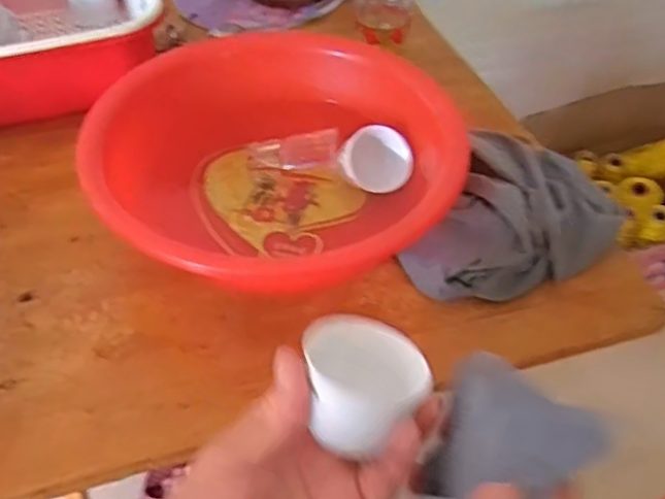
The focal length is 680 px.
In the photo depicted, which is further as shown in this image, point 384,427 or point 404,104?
point 404,104

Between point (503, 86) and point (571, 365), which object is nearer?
point (503, 86)

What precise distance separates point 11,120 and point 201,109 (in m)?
0.177

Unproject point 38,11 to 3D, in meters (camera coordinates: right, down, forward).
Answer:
(-0.316, -0.256, 0.733)

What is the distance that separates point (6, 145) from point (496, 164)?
42.3 cm

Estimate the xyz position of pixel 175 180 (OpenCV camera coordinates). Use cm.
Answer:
(-12.4, -5.4, 53.9)

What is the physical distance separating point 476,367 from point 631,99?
1059 millimetres

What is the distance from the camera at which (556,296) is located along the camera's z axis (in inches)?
19.41

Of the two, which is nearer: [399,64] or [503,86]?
[399,64]

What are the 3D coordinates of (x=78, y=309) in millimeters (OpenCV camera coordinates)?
(-178, 42, 477)

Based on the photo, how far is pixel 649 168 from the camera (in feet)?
3.760

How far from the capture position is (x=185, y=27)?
72.9 centimetres

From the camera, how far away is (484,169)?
53.2 cm

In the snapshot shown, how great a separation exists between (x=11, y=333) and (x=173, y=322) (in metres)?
0.106

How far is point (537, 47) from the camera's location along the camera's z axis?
1.140m

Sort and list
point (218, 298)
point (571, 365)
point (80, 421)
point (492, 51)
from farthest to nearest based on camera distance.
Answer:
1. point (571, 365)
2. point (492, 51)
3. point (218, 298)
4. point (80, 421)

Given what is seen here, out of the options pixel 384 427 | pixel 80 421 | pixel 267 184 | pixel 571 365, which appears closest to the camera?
pixel 384 427

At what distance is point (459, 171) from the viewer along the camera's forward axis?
18.31 inches

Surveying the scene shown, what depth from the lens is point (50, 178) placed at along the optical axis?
22.89 inches

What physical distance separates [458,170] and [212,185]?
19.5 cm

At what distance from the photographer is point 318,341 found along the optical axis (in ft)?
0.956

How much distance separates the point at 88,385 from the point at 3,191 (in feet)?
0.705

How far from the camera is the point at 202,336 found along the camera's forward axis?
46.4cm
